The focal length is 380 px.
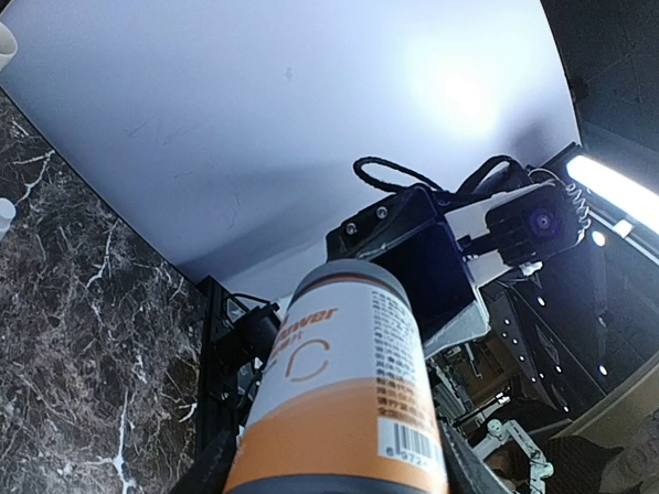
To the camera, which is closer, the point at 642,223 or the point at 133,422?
the point at 133,422

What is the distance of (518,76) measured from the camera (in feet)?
2.260

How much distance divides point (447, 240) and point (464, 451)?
142mm

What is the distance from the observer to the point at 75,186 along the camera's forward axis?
0.530 meters

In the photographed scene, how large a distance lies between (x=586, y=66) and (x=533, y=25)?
2471mm

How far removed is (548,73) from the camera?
69.3 cm

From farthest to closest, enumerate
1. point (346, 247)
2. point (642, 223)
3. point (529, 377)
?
point (529, 377), point (642, 223), point (346, 247)

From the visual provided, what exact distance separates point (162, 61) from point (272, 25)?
0.199 m

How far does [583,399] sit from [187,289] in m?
5.988

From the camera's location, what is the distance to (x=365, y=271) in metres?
0.138

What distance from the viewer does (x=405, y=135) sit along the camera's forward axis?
718 mm

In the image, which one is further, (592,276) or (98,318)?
(592,276)

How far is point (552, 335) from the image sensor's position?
5000 mm

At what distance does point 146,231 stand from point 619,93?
11.179 ft

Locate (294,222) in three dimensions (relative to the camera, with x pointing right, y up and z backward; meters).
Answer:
(-0.072, 0.051, -0.774)

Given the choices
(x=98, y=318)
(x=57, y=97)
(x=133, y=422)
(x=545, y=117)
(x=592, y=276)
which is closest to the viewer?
(x=133, y=422)

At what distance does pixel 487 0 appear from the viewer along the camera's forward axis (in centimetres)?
59.5

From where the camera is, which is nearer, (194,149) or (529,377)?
(194,149)

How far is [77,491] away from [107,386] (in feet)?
0.470

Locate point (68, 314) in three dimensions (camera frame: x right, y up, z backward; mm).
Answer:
(-321, -84, -386)

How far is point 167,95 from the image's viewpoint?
1.942 feet

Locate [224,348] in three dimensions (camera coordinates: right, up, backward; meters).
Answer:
(-0.177, -0.172, -0.609)

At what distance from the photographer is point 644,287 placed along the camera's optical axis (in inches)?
116.71
